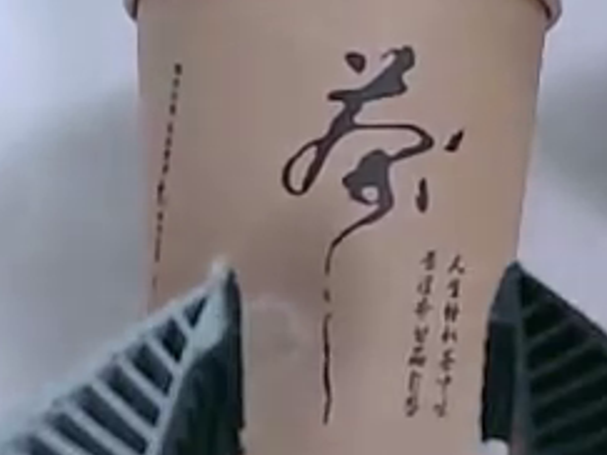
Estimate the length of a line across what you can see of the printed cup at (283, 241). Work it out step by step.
True span ~ 5.5 cm
Edges: (148, 241), (515, 241)
Apparent span = 515 - 148 = 367 px
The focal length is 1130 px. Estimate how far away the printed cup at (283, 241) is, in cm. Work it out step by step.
Distance from the camera = focal length * true span / apparent span = 1130 * 5.5 / 367 = 16.9 cm
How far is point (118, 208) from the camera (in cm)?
22.7
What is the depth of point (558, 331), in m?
0.117
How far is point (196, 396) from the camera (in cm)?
11.3
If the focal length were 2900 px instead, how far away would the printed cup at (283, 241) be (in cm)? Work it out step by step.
Distance from the camera = focal length * true span / apparent span = 2900 * 5.5 / 367 = 43.5 cm
